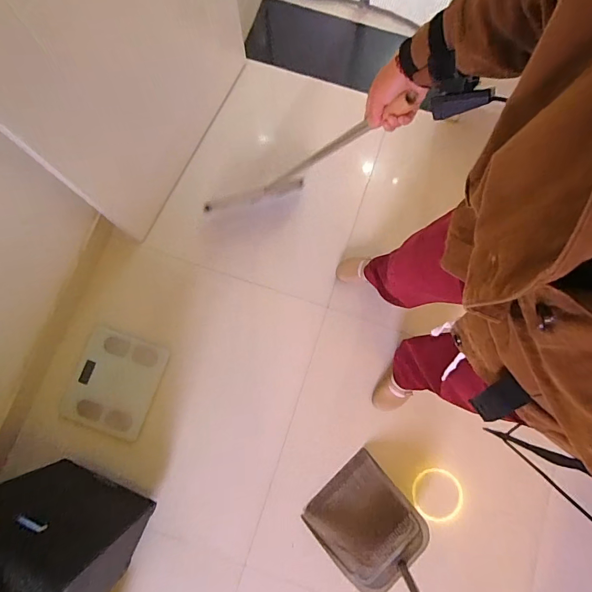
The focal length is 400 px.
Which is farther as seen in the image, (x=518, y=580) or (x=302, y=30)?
(x=302, y=30)

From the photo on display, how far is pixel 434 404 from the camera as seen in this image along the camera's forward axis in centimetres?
117.5

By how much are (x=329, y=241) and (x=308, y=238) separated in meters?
0.071

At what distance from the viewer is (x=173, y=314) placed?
4.278 feet

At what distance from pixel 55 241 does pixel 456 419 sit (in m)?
1.306

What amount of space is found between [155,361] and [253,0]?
1377 mm

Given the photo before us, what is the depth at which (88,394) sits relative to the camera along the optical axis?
1212 millimetres

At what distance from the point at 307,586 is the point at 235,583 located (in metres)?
0.210

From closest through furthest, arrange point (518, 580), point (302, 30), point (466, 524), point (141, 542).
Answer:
point (141, 542) < point (518, 580) < point (466, 524) < point (302, 30)

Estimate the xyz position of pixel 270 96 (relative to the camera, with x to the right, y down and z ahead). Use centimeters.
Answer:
(-9.5, -74.7, 148.3)

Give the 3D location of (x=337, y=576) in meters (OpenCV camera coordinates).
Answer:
(0.121, 0.821, 1.157)

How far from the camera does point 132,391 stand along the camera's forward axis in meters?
1.248

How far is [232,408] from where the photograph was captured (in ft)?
4.167

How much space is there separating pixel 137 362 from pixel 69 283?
0.317m

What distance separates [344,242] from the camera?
1314 millimetres

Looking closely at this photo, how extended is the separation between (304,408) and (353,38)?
4.830 ft

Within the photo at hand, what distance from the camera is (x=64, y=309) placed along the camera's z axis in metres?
1.204

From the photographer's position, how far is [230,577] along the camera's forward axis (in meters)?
1.163

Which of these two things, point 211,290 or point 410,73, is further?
point 211,290

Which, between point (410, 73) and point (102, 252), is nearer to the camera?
point (410, 73)

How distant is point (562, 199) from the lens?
7.56 inches

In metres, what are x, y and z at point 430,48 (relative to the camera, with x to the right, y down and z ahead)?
(0.154, -0.285, 0.454)

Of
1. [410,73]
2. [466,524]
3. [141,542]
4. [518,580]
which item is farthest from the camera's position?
[466,524]
